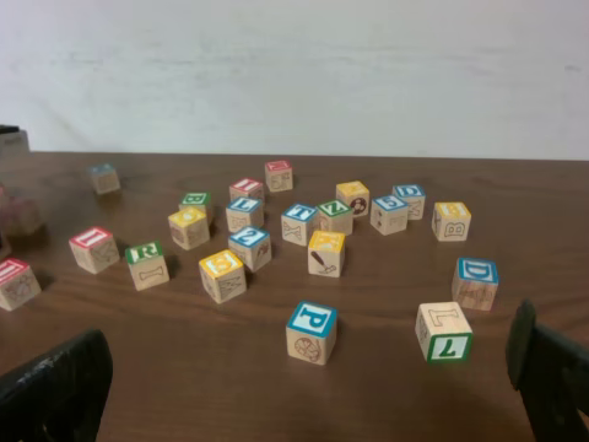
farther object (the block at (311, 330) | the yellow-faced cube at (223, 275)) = the yellow-faced cube
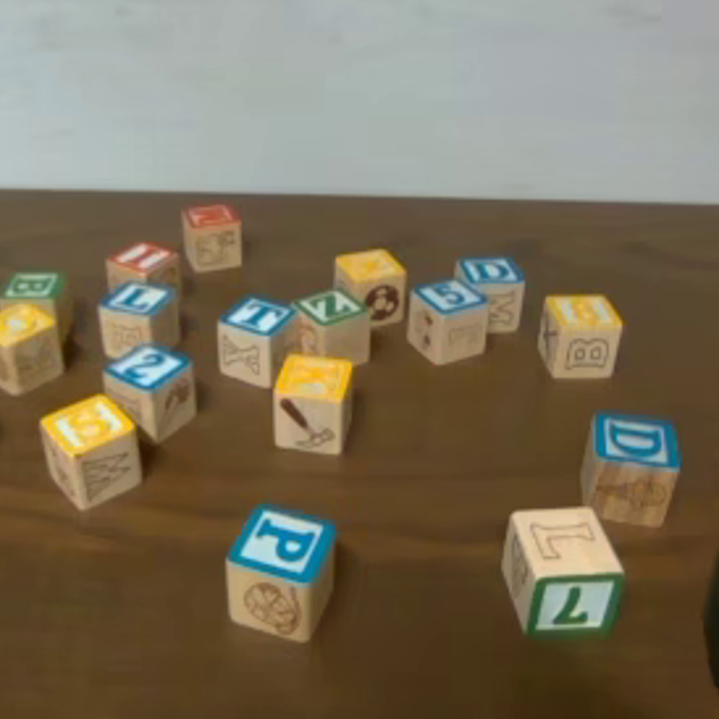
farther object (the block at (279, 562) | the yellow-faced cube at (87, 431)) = the yellow-faced cube
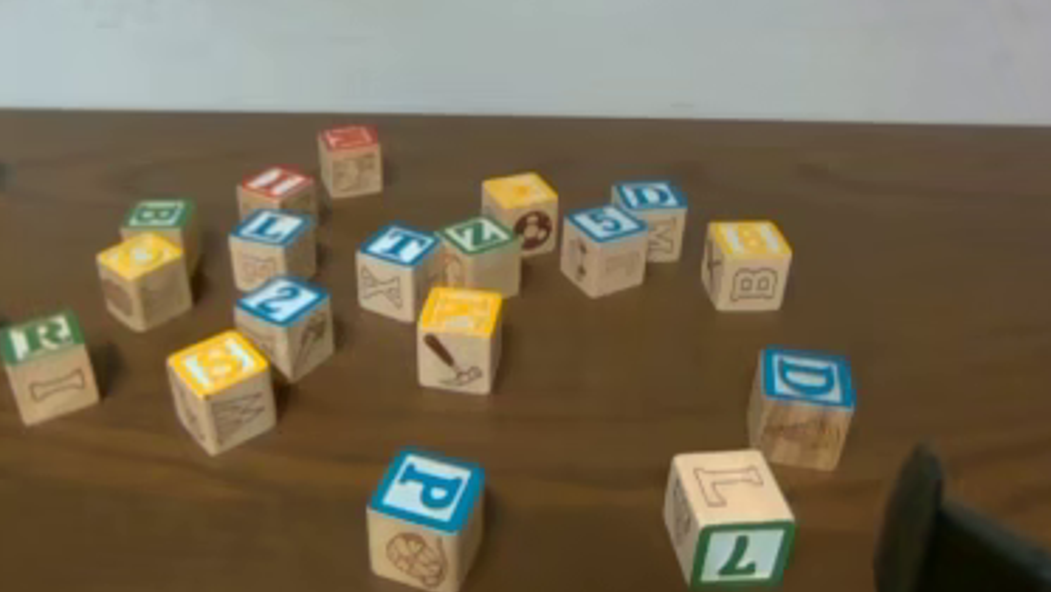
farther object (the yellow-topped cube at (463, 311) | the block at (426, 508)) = the yellow-topped cube
